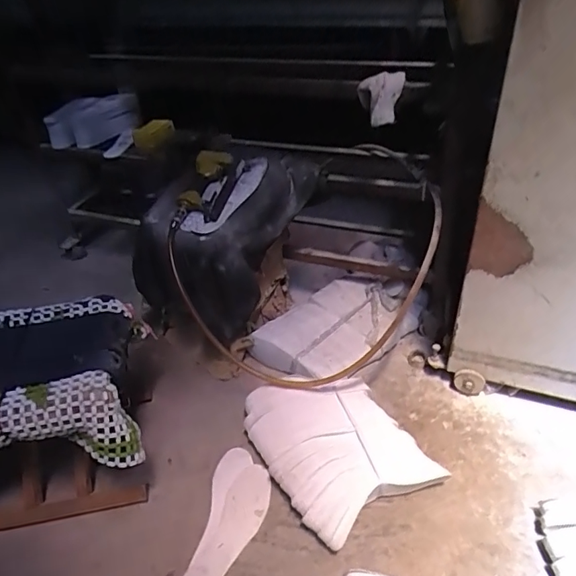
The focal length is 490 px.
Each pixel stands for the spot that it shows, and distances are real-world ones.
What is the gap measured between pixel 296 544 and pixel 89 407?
433 mm

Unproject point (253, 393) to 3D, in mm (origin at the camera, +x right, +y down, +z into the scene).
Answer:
(-76, 232, 1076)

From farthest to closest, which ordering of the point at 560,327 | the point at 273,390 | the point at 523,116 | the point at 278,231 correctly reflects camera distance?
1. the point at 278,231
2. the point at 273,390
3. the point at 560,327
4. the point at 523,116

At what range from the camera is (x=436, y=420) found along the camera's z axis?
41.95 inches

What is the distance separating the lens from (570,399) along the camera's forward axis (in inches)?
40.30

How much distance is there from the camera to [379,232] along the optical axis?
142.1cm

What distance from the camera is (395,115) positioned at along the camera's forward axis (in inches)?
39.95

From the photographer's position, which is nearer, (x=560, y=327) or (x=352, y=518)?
(x=352, y=518)

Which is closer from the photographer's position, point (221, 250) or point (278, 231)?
point (221, 250)

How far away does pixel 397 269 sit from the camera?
50.64 inches

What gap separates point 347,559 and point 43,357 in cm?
67.5

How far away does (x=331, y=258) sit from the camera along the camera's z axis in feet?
4.455

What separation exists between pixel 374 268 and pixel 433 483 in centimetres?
59.2

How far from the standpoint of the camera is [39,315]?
98.1cm

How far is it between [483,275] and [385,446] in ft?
1.233

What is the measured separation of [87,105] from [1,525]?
1238 millimetres

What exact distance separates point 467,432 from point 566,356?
0.818ft

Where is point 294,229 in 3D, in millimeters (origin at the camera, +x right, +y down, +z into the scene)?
(19, -176, 1481)

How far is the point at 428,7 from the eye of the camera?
3.814ft

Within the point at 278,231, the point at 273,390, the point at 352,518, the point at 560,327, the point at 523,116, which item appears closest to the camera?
the point at 523,116

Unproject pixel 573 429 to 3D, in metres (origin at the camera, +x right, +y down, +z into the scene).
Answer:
(0.591, 0.294, 1.014)

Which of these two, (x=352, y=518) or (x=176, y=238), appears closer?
(x=352, y=518)

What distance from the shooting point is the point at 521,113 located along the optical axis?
0.738 m
